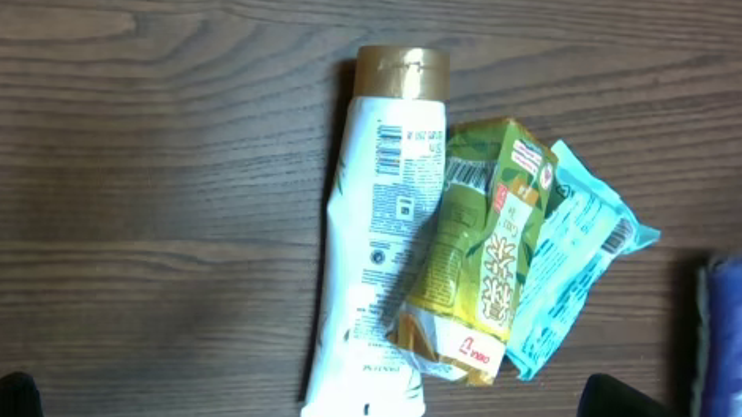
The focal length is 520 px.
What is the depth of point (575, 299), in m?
0.298
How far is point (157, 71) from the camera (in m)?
0.278
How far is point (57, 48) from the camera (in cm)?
26.9
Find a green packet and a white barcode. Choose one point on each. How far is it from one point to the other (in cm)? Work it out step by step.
Green packet: pixel (458, 308), depth ~ 24.2 cm
White barcode: pixel (390, 133), depth ~ 25.7 cm
Offset in the image plane ~ 9.0 cm
Depth offset = 25.7 - 24.2 = 1.5 cm
Total distance = sqrt(offset in the image plane**2 + depth offset**2) = sqrt(9.0**2 + 1.5**2) = 9.1 cm
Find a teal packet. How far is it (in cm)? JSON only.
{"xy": [594, 232], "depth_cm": 29.3}
